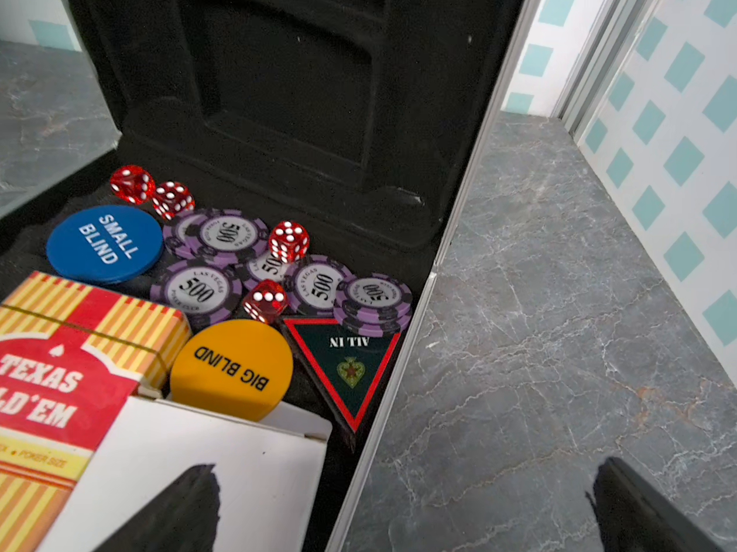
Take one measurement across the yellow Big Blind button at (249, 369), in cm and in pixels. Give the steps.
Actual size: about 4.9 cm
Opposite edges: (178, 352), (291, 380)
Size in pixels = sqrt((291 - 178)^2 + (380 - 352)^2) = 116 px
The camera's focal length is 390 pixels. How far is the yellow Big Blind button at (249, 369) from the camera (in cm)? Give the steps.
Distance = focal length * actual size / size in pixels = 390 * 4.9 / 116 = 16.5 cm
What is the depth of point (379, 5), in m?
0.166
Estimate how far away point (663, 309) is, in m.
0.284
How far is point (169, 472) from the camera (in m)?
0.129
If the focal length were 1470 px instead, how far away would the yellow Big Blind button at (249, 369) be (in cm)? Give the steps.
Distance = focal length * actual size / size in pixels = 1470 * 4.9 / 116 = 62.1 cm
